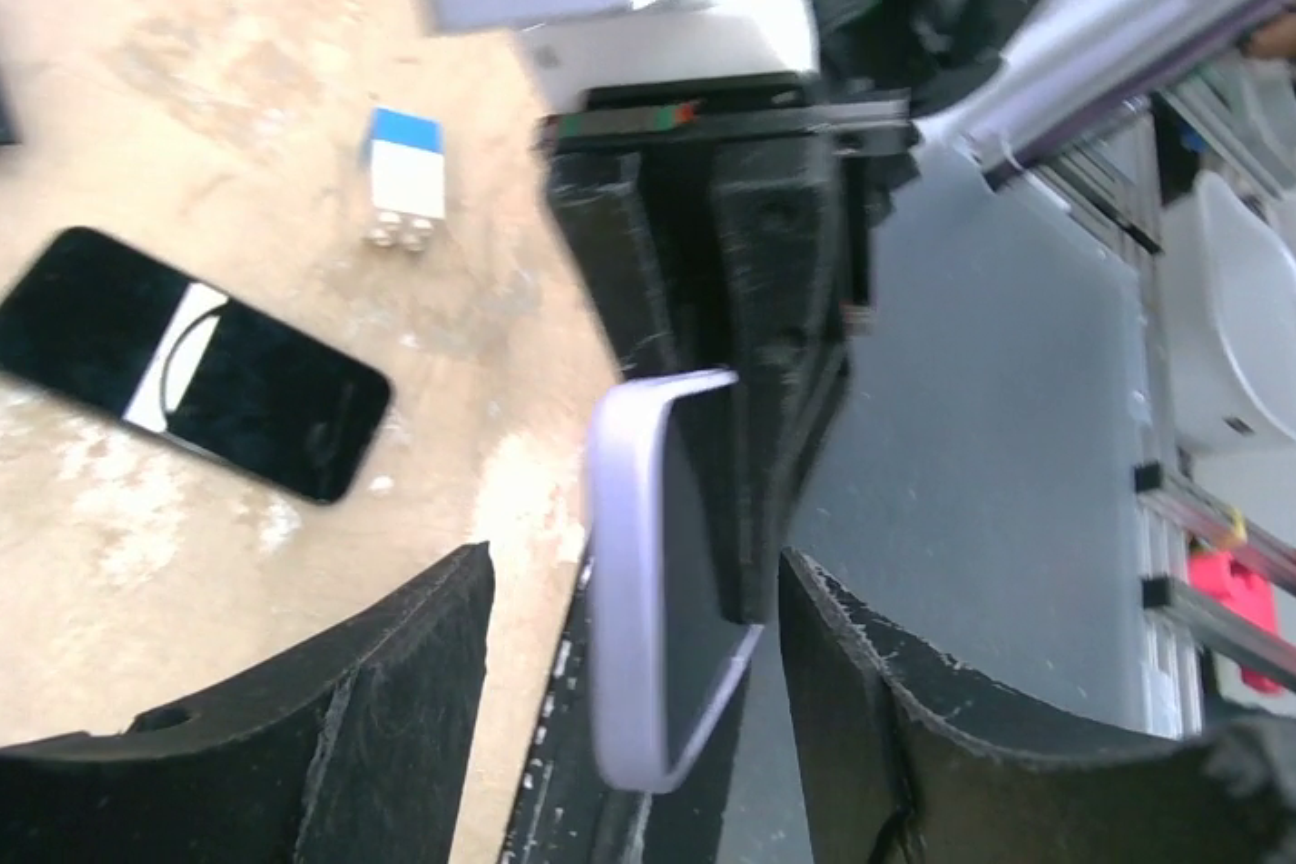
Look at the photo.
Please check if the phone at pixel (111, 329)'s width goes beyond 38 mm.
Yep
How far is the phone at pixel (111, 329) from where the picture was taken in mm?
315
